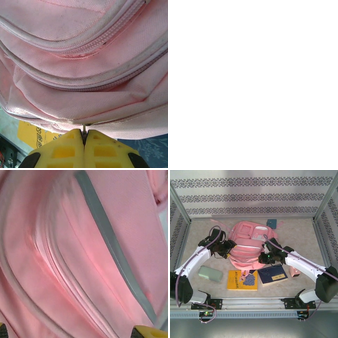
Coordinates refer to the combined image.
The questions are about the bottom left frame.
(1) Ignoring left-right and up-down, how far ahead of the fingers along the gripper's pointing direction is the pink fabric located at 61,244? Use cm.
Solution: 8.0
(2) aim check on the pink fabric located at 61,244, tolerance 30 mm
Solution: yes
